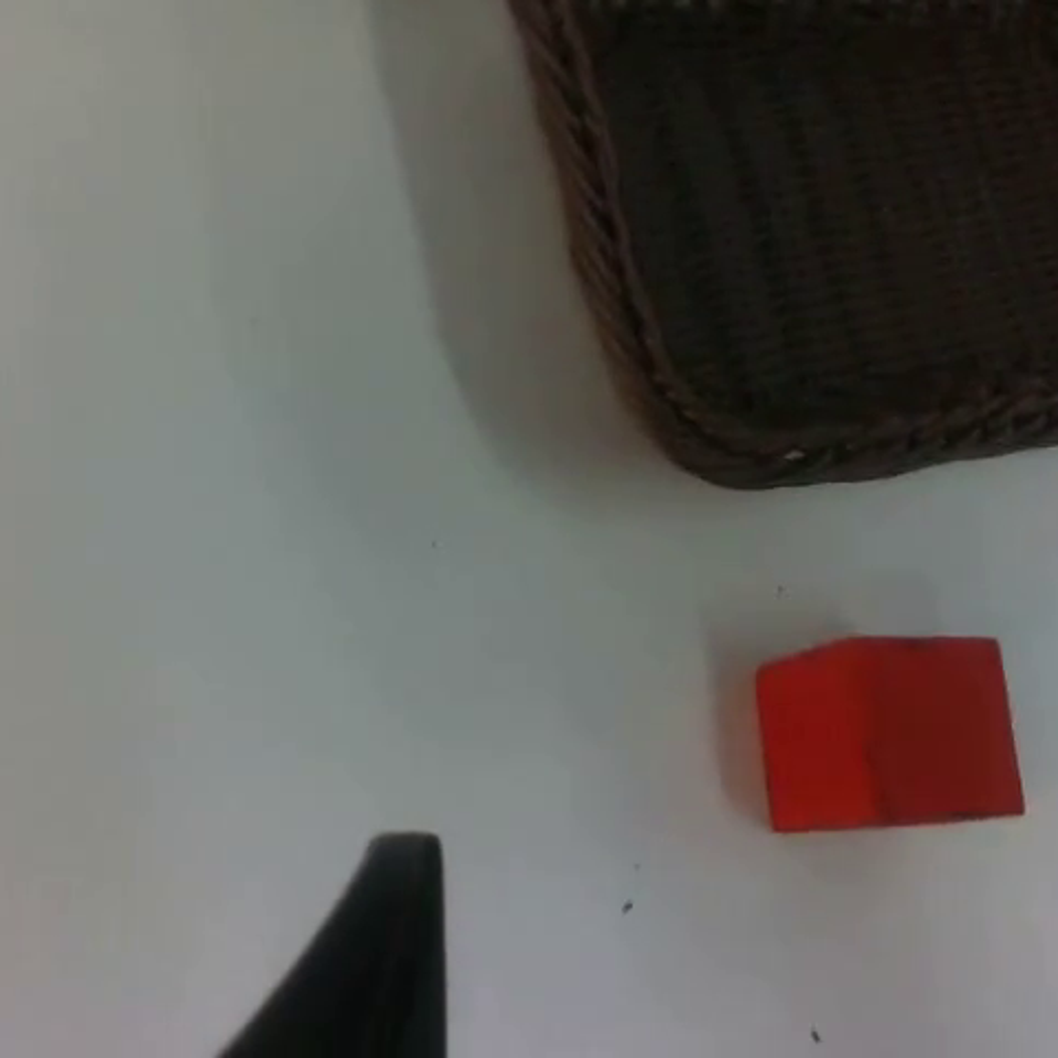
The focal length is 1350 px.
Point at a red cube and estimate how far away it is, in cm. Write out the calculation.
Pixel: (891, 735)
Endpoints: (761, 742), (1013, 719)
Size in the image = √((1013 − 761)² + (742 − 719)²) = 253 px
Real size ≈ 6.7 cm
Depth = focal length × real size / size in the image = 1350 × 6.7 / 253 = 35.8 cm
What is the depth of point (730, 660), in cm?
39.6
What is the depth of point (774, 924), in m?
0.377
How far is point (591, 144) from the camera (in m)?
0.349
